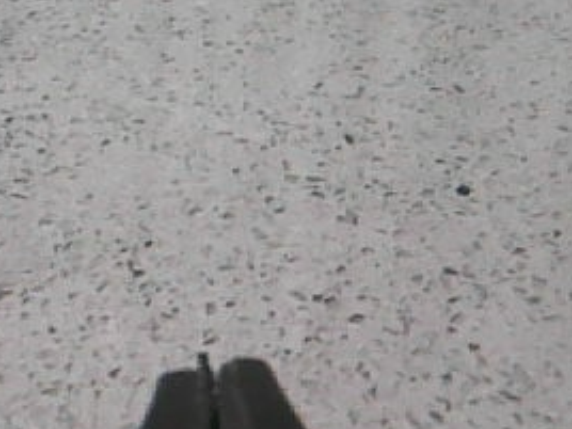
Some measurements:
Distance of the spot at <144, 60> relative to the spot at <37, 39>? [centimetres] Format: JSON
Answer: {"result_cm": 2.8}
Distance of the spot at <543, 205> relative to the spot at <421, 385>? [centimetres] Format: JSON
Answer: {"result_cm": 5.7}
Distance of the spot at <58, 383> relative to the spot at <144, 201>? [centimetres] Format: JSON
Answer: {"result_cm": 4.9}
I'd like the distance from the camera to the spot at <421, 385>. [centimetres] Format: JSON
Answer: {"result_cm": 17.6}
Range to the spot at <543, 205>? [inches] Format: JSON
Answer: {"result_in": 8.4}
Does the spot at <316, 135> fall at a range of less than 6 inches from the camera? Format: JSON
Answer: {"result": false}
